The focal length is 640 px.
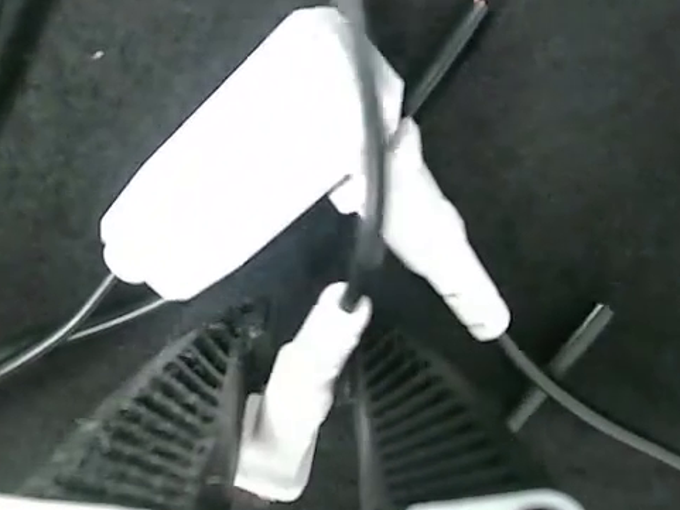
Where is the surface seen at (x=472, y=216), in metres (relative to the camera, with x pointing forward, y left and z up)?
(0.122, -0.025, 0.007)

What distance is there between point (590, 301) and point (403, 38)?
6.3cm

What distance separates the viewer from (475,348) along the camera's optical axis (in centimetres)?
13.4

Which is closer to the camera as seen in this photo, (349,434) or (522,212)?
(522,212)

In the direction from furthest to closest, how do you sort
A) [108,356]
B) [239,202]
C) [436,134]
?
[108,356] → [436,134] → [239,202]

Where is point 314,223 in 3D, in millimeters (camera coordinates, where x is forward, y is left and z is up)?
(124, 5, 6)

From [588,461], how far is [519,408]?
0.020 metres

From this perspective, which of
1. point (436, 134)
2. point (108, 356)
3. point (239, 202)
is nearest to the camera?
point (239, 202)

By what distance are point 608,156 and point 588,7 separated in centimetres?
2.6

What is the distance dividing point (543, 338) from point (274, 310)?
55mm

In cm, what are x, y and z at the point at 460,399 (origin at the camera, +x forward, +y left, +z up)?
(10.1, -1.9, -2.2)

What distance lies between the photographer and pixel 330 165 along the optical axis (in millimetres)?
90

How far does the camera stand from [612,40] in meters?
0.109

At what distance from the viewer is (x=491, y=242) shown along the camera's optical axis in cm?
12.4

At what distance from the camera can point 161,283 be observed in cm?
10.4

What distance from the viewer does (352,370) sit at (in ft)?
0.379

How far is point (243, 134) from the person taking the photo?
9.2cm

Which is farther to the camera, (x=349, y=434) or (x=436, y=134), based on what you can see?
(x=349, y=434)

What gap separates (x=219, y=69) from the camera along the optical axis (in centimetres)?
11.3

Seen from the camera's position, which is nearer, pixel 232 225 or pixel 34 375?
pixel 232 225

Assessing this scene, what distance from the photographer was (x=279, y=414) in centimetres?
11.4

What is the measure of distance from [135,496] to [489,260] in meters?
0.075
